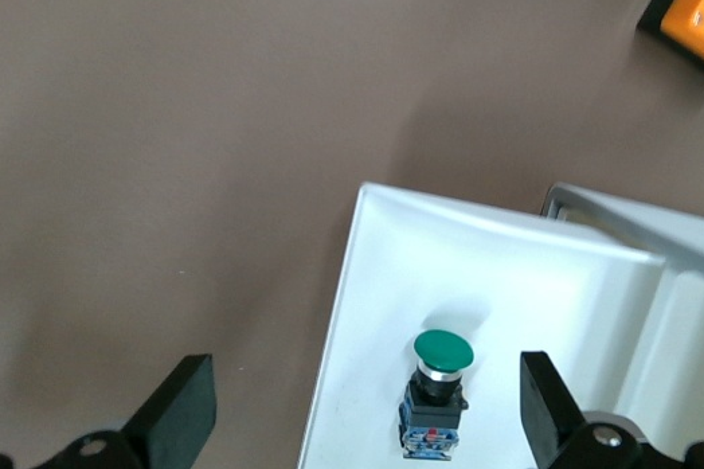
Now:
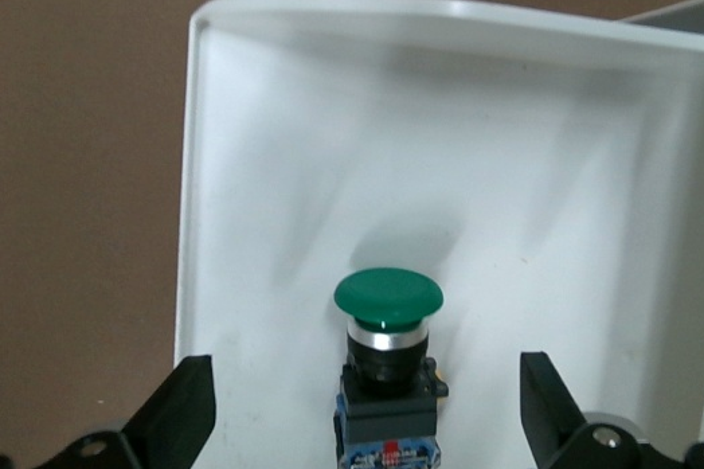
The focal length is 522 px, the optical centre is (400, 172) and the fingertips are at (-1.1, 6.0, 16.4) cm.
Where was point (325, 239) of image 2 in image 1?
[410, 310]
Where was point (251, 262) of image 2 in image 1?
[368, 317]
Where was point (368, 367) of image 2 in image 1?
[427, 387]
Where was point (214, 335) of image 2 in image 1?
[340, 352]
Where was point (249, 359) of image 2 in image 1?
[357, 369]
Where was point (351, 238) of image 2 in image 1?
[425, 311]
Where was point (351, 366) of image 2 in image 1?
[416, 383]
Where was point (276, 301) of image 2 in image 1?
[377, 339]
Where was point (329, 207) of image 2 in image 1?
[415, 293]
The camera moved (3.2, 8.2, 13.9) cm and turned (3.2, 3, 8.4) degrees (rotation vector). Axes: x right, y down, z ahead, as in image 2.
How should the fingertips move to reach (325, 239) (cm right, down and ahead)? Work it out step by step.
Match in image 1: (410, 310)
Lens distortion: small
Without the rotation = (410, 310) rotated by (-3.2, -3, -8.4) degrees = (405, 340)
Parallax in y = 340 - 239 = 101 px
Pixels from centre = 340 - 172 = 168 px
Depth = (focal length * move down - pixels from centre * move ahead) / parallax = (522 * 8.2 - 168 * 13.9) / 101 = (4280.4 - 2335.2) / 101 = 1945.2 / 101 = 19.3 cm
Right of the camera = (x - centre x) * depth / focal length = (325 - 400) * 19.3 / 522 = -2.8 cm
Down from the camera = (y - centre y) * depth / focal length = (239 - 172) * 19.3 / 522 = 2.5 cm
Offset = (right, down, depth) - fingertips = (-2.8, 2.5, 19.3) - (-1.1, 6.0, 16.4) = (-1.7, -3.5, 2.9) cm
Between the fingers? no
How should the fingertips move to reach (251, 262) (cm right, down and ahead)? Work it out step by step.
Match in image 1: (368, 317)
Lens distortion: small
Without the rotation = (368, 317) rotated by (-3.2, -3, -8.4) degrees = (364, 355)
Parallax in x = 364 - 251 = 113 px
Pixels from centre = 364 - 400 = -36 px
Depth = (focal length * move right - pixels from centre * move ahead) / parallax = (522 * 3.2 - (-36) * 13.9) / 113 = (1670.4 - (-500.4)) / 113 = 2170.8 / 113 = 19.2 cm
Right of the camera = (x - centre x) * depth / focal length = (251 - 400) * 19.2 / 522 = -5.5 cm
Down from the camera = (y - centre y) * depth / focal length = (262 - 172) * 19.2 / 522 = 3.3 cm
Offset = (right, down, depth) - fingertips = (-5.5, 3.3, 19.2) - (-1.1, 6.0, 16.4) = (-4.4, -2.7, 2.8) cm
Between the fingers? no
